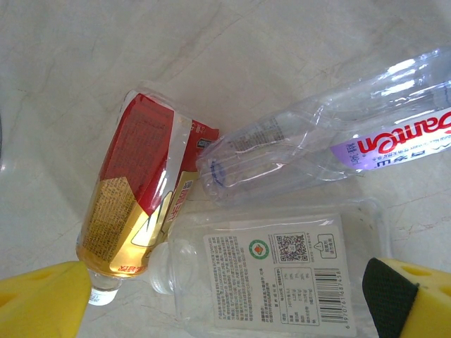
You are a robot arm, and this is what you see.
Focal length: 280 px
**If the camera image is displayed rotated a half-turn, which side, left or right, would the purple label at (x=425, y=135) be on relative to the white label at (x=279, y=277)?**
left

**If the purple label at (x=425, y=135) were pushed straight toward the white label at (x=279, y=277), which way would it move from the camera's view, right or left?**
left

